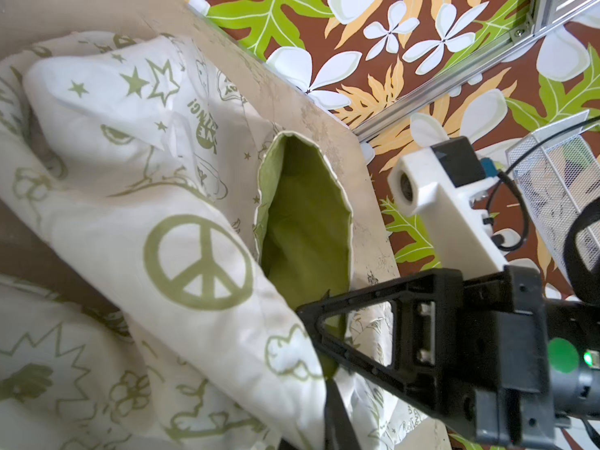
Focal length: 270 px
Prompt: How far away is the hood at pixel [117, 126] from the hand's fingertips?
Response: Distance is 13.9 cm.

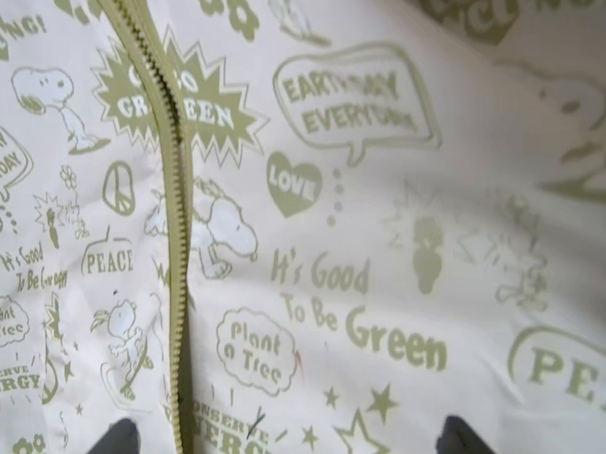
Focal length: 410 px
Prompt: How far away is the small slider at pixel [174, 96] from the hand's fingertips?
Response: Distance is 16.0 cm.

